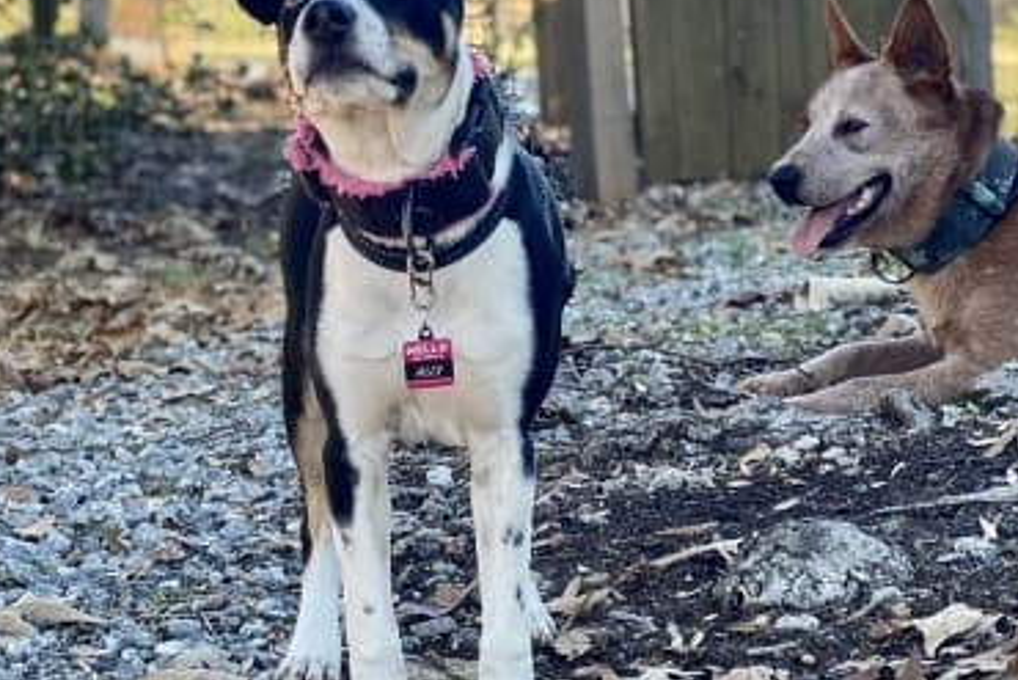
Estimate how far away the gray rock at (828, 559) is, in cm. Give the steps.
Endpoints: (726, 573), (913, 573)
True span: about 33.6 cm
Span in pixels = 913 - 726 = 187 px
Focal length: about 2490 px
Distance from the camera = focal length * true span / span in pixels = 2490 * 33.6 / 187 = 447.4 cm
